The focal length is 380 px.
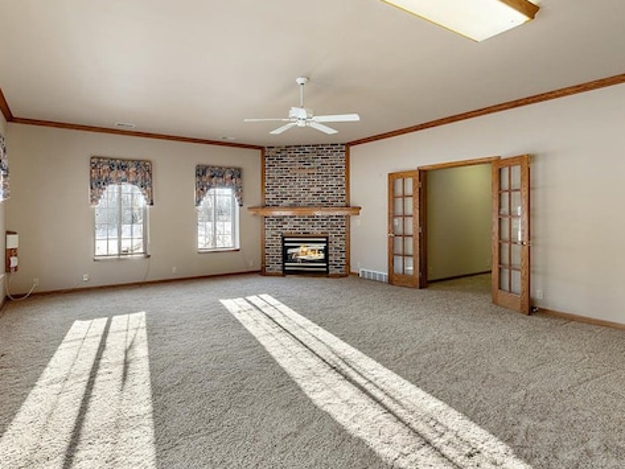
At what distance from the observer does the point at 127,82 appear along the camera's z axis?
420 centimetres

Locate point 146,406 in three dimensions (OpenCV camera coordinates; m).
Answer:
(-1.13, 1.16, 2.58)

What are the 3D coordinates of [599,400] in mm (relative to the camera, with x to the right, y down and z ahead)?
(1972, 1144, 2779)

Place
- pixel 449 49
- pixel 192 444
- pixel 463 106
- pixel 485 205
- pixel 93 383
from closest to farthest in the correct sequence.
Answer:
1. pixel 192 444
2. pixel 93 383
3. pixel 449 49
4. pixel 463 106
5. pixel 485 205

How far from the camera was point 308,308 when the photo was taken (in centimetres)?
528

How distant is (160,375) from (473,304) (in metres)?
4.31

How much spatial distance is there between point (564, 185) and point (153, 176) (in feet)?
21.0

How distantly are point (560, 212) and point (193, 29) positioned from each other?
4705mm

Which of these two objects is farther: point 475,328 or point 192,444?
point 475,328

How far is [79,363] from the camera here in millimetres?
3269

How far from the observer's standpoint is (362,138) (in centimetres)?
747

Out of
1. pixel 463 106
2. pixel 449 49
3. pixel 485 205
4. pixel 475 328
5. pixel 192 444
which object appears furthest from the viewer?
pixel 485 205

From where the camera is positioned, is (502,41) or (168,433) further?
(502,41)

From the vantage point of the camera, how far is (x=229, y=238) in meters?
7.94

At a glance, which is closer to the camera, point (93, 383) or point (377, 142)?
point (93, 383)

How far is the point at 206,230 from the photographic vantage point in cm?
765

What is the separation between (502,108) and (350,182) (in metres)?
3.25

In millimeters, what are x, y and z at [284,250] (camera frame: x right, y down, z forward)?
(-602, 321, 8023)

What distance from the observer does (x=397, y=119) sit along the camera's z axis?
613 centimetres

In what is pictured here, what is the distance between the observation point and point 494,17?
9.43 feet

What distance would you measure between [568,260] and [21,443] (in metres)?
5.60

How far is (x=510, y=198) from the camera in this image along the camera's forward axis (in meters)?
5.39

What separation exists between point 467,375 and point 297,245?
520 centimetres
